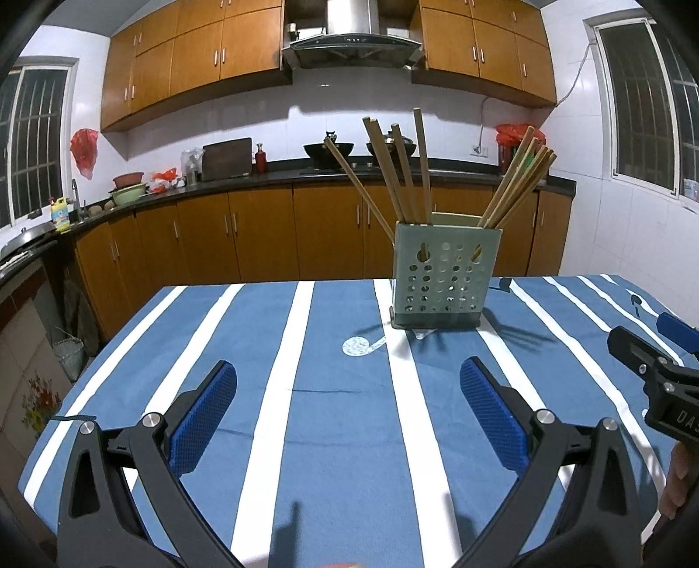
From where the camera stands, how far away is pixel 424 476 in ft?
0.547

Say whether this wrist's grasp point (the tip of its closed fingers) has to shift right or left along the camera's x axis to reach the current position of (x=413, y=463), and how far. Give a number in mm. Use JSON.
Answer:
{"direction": "right", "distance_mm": 54}

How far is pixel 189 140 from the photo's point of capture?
1.675 m

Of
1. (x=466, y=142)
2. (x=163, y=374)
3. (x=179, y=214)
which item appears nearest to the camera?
(x=163, y=374)

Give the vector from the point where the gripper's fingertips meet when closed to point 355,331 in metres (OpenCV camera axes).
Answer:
(0.009, 0.029, 0.221)

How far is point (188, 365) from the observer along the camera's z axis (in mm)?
278

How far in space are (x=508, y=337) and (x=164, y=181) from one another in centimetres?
234.3

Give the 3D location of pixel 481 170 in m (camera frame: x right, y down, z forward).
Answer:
(1.069, -0.910, 1.849)

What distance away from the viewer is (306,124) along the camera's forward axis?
1.704 m

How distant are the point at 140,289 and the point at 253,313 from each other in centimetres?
165.8

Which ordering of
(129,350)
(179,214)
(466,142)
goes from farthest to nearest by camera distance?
(466,142)
(179,214)
(129,350)

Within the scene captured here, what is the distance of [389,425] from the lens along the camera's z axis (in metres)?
0.218

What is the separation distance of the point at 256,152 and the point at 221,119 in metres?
0.436

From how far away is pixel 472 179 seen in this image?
4.505ft

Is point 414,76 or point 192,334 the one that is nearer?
point 192,334

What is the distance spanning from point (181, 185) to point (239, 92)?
33.64 inches

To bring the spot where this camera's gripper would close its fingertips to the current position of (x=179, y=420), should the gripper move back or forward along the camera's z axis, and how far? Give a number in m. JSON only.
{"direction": "back", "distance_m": 0.065}

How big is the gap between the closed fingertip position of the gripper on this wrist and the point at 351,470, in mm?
124

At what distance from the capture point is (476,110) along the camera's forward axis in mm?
1644

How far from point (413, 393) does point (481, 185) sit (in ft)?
4.960

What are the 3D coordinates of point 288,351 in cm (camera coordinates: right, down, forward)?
(-7.3, 8.2, 31.5)

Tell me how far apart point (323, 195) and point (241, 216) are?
1.584 feet

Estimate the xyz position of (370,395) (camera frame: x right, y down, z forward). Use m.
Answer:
(0.022, 0.112, 0.253)

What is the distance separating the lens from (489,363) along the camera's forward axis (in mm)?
281

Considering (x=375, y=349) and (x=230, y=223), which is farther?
(x=230, y=223)

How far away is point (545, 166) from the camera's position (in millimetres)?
217

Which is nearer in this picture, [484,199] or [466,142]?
[484,199]
